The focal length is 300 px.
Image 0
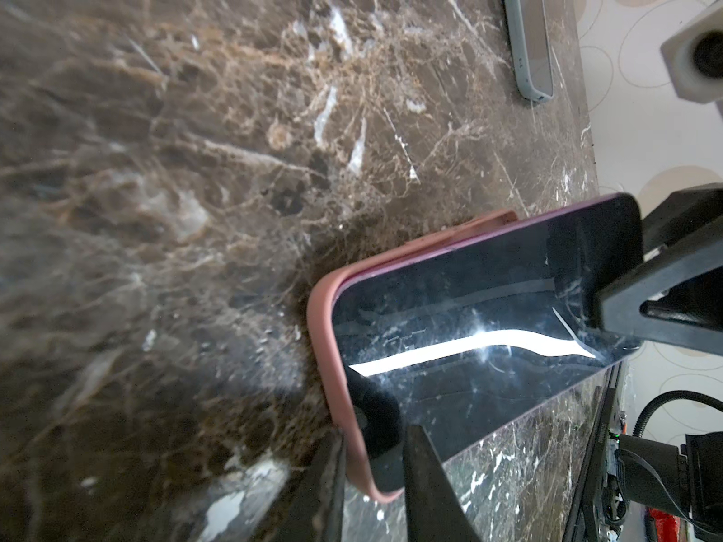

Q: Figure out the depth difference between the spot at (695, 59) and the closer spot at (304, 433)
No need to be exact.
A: 26 millimetres, approximately.
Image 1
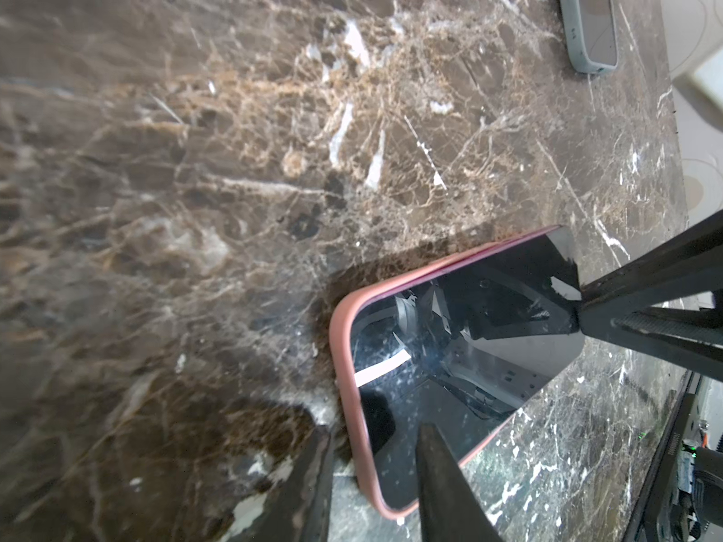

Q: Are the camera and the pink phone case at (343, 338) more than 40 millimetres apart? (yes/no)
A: Yes
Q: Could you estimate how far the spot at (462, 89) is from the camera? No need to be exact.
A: Around 146 millimetres.
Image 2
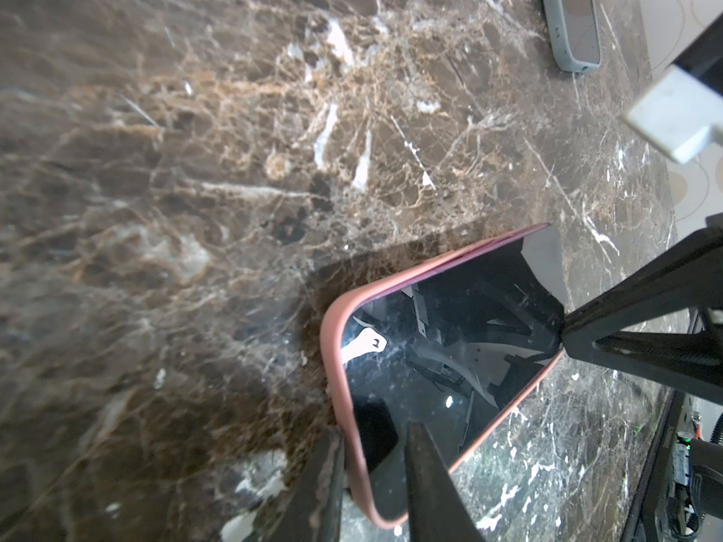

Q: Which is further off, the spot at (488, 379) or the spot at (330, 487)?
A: the spot at (488, 379)
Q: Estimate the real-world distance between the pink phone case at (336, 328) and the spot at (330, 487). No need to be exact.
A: Looks like 36 millimetres.
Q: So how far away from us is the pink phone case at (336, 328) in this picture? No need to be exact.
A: 88 millimetres or so.
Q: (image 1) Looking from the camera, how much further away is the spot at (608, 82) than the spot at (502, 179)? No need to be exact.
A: Just about 96 millimetres.
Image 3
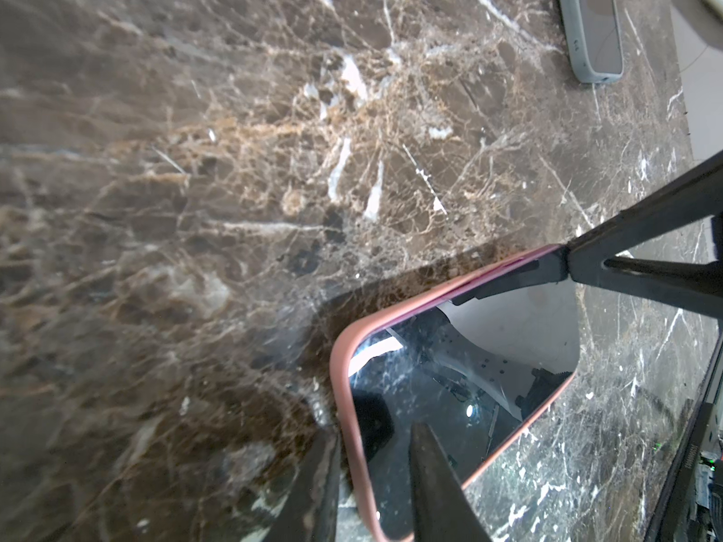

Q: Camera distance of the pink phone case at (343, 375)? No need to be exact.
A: Around 89 millimetres.
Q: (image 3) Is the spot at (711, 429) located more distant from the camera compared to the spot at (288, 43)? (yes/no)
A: Yes
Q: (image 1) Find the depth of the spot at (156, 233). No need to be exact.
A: 78 millimetres from the camera.
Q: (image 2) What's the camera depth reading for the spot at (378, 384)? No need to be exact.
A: Estimated at 94 millimetres.
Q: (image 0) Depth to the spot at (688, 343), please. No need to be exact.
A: The depth is 120 millimetres.
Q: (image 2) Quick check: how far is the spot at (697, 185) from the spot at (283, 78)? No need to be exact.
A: I'd say 635 millimetres.
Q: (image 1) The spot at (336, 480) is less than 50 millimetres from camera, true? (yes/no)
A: No
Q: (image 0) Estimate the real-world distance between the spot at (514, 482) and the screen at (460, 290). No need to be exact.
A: It's about 159 millimetres.
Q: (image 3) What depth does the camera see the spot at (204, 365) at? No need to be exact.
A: It's about 85 millimetres away.
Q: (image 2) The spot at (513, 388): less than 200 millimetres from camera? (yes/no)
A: Yes
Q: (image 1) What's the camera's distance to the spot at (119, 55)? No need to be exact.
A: Estimated at 76 millimetres.
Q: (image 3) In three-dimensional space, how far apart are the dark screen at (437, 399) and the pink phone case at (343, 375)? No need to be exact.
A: Straight line: 41 millimetres.
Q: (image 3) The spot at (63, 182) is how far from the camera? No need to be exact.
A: Estimated at 73 millimetres.
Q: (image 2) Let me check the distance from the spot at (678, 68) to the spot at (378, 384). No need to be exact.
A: They're about 151 millimetres apart.
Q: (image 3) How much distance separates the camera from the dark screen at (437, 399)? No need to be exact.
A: That's 109 millimetres.
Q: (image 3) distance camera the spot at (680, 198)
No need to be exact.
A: That's 119 millimetres.
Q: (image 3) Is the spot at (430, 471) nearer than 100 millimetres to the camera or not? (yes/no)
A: Yes
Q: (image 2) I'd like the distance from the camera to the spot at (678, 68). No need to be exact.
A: Somewhere near 106 millimetres.
